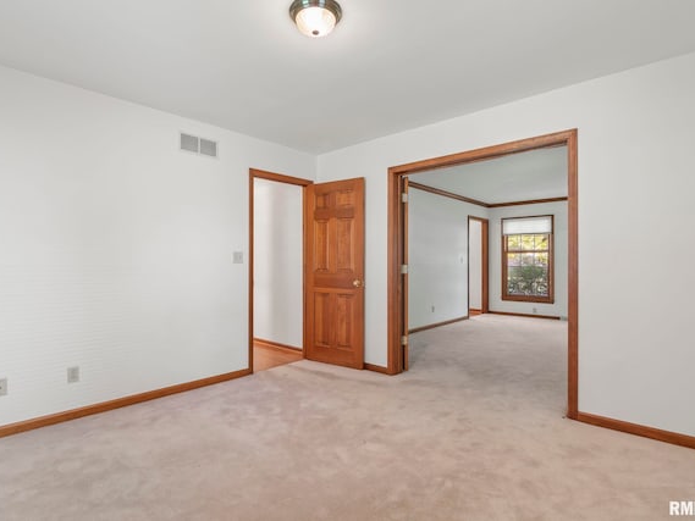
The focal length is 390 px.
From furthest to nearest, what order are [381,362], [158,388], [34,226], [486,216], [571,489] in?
[486,216], [381,362], [158,388], [34,226], [571,489]

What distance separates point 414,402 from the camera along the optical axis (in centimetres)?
330

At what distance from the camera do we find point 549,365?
454 centimetres

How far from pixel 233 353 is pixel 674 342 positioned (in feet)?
11.9

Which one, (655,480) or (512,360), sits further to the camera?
(512,360)

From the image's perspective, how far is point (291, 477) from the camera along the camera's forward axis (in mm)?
2111

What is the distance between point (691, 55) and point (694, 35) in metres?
0.25

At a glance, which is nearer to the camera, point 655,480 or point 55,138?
point 655,480

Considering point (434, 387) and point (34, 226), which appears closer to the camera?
point (34, 226)

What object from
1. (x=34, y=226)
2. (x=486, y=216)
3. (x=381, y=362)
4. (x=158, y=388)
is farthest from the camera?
(x=486, y=216)

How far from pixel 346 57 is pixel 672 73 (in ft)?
7.10

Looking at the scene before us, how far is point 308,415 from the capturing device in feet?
9.76

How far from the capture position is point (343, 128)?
12.9 ft

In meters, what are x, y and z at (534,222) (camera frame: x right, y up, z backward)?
(4.19, 0.85, -8.79)

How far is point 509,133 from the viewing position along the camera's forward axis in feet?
10.9

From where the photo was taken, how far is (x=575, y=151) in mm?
2975

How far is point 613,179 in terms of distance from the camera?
2.82 meters

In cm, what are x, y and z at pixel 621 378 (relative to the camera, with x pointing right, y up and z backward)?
(193, -84, -278)

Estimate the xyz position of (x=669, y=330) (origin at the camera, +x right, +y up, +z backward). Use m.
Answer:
(2.13, -0.46, -2.61)

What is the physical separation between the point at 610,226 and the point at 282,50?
8.46ft

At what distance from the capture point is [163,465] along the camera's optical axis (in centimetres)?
222

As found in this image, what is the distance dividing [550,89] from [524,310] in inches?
262

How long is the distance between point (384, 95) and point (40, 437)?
352 centimetres
